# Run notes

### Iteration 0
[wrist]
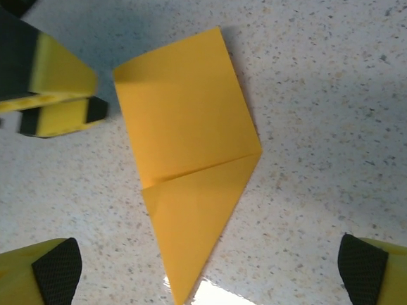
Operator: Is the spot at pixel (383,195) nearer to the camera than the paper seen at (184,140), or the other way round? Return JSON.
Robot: {"value": "spot at pixel (383,195)"}
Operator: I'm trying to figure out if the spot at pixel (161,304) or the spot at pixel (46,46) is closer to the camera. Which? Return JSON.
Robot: {"value": "spot at pixel (46,46)"}
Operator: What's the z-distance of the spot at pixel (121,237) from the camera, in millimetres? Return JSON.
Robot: {"value_mm": 253}

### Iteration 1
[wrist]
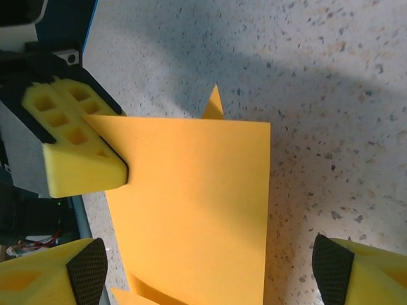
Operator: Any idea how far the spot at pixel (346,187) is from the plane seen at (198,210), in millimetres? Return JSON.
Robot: {"value_mm": 66}
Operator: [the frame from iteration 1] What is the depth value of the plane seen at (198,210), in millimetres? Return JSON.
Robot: {"value_mm": 125}

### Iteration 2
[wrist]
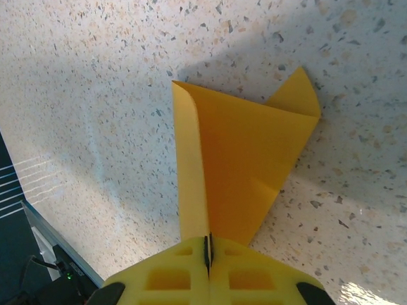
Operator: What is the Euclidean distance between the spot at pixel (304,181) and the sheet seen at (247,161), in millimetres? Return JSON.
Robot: {"value_mm": 24}
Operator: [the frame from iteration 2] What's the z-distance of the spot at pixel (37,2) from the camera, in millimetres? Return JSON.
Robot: {"value_mm": 224}
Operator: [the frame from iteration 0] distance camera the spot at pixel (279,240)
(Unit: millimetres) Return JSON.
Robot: {"value_mm": 186}
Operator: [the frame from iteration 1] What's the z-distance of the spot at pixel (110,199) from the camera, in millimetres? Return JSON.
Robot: {"value_mm": 159}
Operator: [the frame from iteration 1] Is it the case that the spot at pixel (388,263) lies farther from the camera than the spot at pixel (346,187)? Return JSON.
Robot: {"value": false}
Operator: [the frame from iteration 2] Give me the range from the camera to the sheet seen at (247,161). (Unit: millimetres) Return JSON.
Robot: {"value_mm": 114}
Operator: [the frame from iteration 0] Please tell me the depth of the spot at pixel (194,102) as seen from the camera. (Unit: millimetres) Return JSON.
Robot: {"value_mm": 227}
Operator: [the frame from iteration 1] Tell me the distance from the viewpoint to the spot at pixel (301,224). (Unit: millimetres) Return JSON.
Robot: {"value_mm": 133}
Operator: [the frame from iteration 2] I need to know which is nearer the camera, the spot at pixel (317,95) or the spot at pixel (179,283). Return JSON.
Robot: {"value": "spot at pixel (179,283)"}
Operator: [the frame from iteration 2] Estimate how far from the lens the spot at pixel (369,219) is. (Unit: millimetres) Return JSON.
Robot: {"value_mm": 97}
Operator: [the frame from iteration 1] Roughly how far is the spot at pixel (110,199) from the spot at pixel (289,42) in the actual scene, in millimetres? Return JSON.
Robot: {"value_mm": 136}
